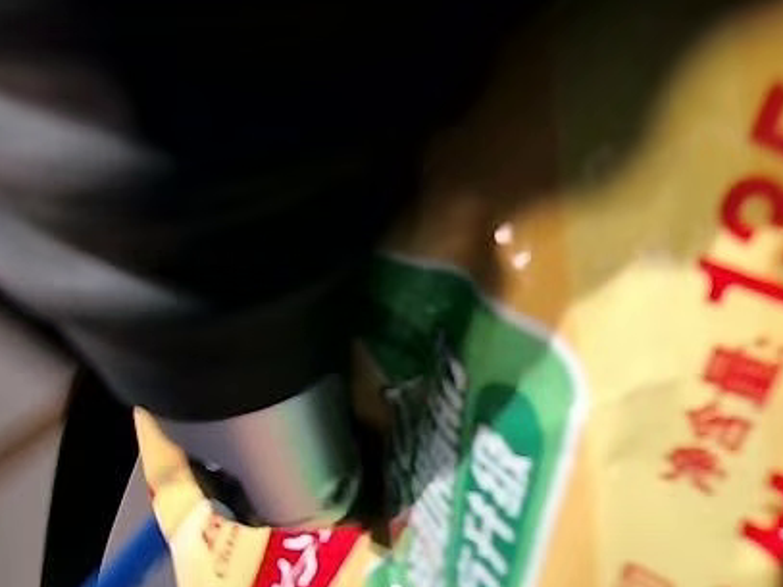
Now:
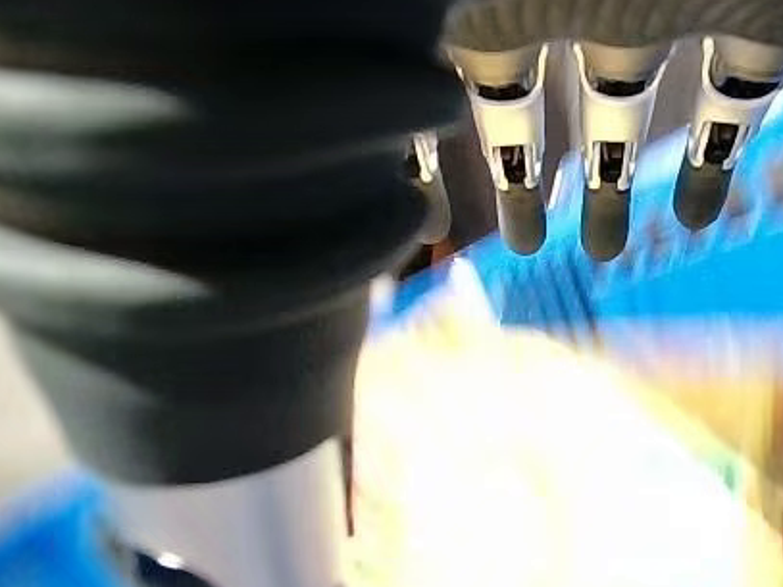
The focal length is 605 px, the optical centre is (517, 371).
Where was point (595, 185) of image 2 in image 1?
moved
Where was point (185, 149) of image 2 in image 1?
on the gripper
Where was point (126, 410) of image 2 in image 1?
moved
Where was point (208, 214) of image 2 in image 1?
on the gripper
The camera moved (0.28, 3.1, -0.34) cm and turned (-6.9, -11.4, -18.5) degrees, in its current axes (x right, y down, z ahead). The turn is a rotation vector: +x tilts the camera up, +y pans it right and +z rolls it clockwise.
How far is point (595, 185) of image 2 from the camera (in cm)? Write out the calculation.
Same point in image 1: it moved, so can't triangulate
Estimated depth: about 15.9 cm
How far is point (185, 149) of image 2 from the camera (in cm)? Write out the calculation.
Same point in image 1: it moves with the camera, so can't triangulate
Estimated depth: about 4.3 cm
